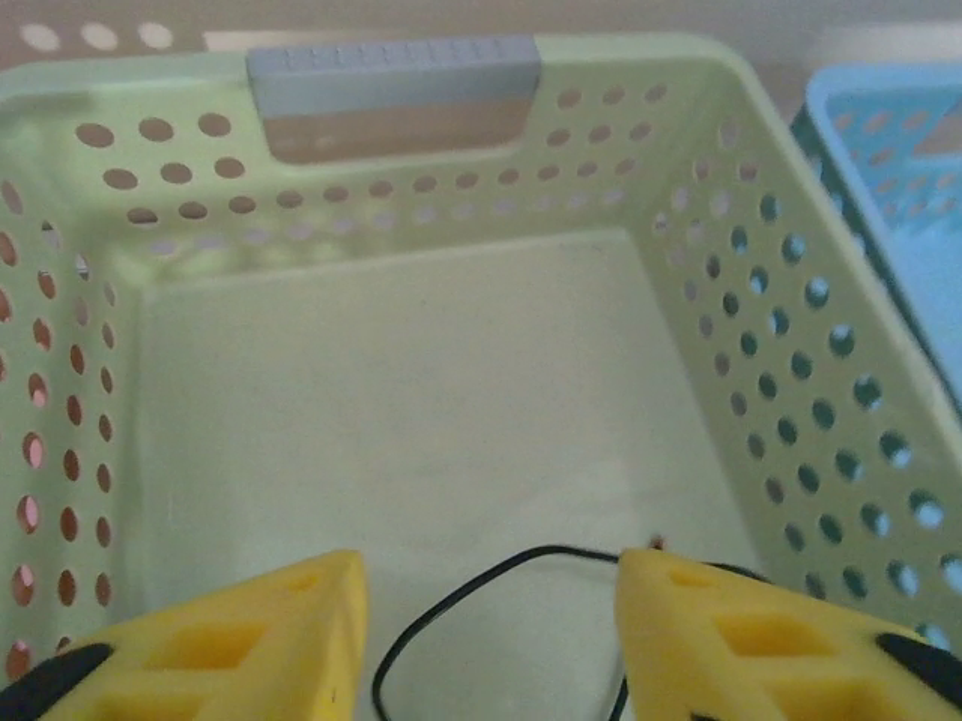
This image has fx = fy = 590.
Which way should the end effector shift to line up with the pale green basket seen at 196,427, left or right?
Left

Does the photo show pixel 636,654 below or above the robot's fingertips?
Below

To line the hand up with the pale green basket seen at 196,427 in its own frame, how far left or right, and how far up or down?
0.093 m to the left, then 0.029 m down

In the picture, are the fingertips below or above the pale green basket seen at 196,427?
Below

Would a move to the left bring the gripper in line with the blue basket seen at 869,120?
No

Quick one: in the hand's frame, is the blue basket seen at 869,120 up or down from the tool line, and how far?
0.060 m up

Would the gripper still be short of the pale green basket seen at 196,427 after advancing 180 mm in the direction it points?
No

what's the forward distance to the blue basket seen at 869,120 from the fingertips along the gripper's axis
About 0.132 m

